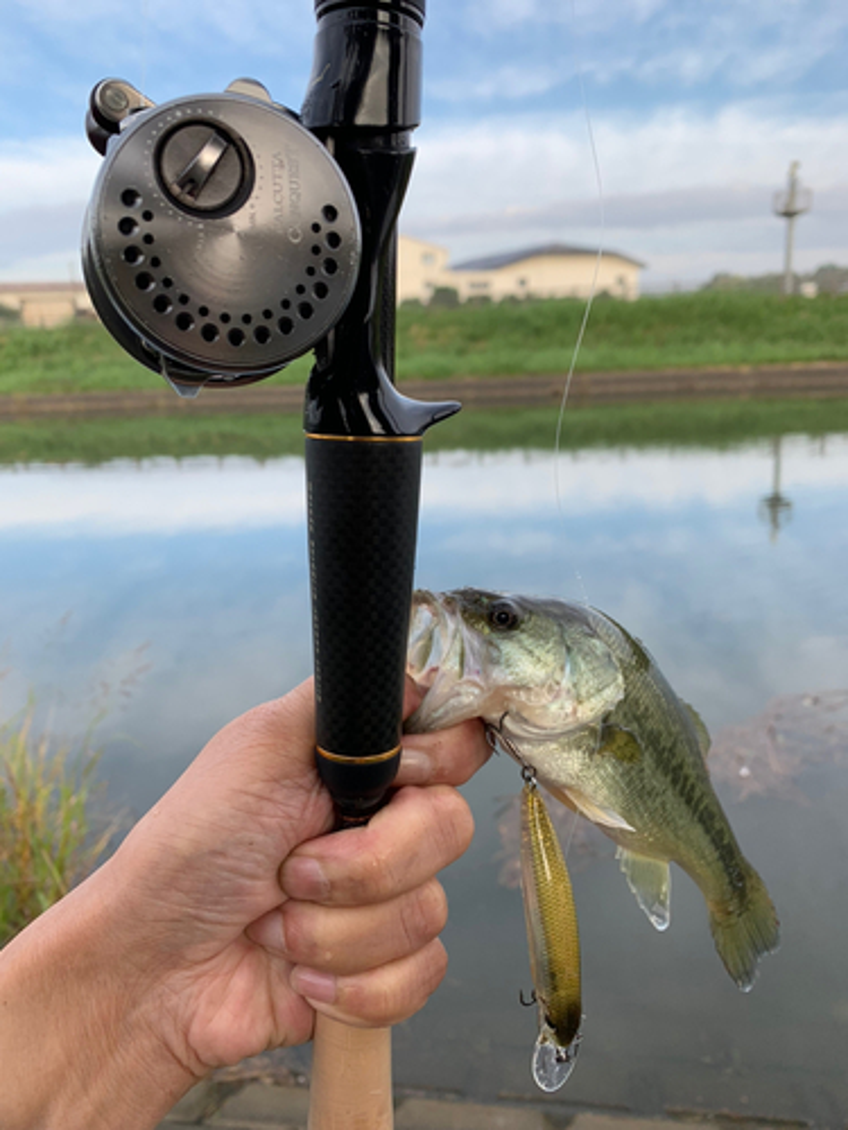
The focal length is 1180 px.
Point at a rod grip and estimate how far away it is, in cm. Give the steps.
Location: (360, 604)
Edges: (356, 816), (365, 441)
Span in pixels = √((365 - 356)² + (816 - 441)²) = 375 px
Actual span ≈ 10.6 cm
Distance from the camera = focal length × actual span / span in pixels = 1180 × 10.6 / 375 = 33.4 cm
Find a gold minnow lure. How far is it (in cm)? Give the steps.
Location: (550, 941)
Edges: (530, 771), (561, 1083)
Span in pixels = √((561 - 530)² + (1083 - 771)²) = 314 px
Actual span ≈ 10.2 cm
Distance from the camera = focal length × actual span / span in pixels = 1180 × 10.2 / 314 = 38.3 cm
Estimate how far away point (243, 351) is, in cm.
29.2
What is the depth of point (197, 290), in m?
0.286
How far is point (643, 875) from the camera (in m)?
0.448
